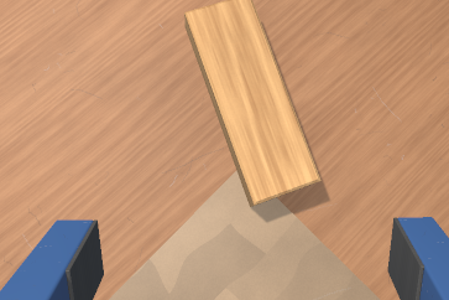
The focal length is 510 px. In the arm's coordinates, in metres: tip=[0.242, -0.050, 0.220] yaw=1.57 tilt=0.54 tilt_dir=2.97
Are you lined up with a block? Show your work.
Block: at (250, 99)
Going straight down, the gripper lands at: (221, 239)
Error right in the image ~ 0.012 m
Error up in the image ~ 0.065 m
Image right, in the arm's axes = (cos(yaw), sin(yaw)) = (cos(1.57), sin(1.57)) = (0.001, 1.000)
Image up, in the arm's axes = (-sin(yaw), cos(yaw)) = (-1.000, 0.001)
Move = error right * image right + error up * image up = 0.012 * (0.001, 1.000) + 0.065 * (-1.000, 0.001) = (-0.065, 0.012) m
New position = tip + move = (0.242, -0.050) + (-0.065, 0.012) = (0.177, -0.038) m
Length of the move = sqrt((-0.065)**2 + 0.012**2) = 0.066 m
Lined up (within 0.02 m)? 0.066 >= 0.02, so no
